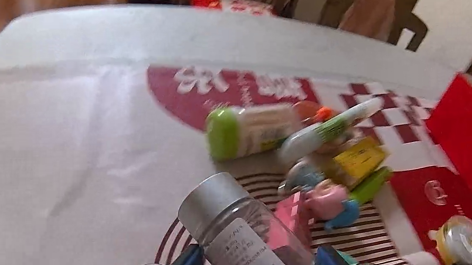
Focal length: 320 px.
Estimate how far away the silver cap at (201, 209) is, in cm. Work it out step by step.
True size ≈ 3.3 cm
Endpoints: (184, 225), (235, 180)
Size in pixels = √((235 - 184)² + (225 - 180)²) = 68 px
Depth = focal length × true size / size in pixels = 320 × 3.3 / 68 = 15.5 cm
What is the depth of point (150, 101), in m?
0.310
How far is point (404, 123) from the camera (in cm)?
40.5
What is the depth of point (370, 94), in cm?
43.8
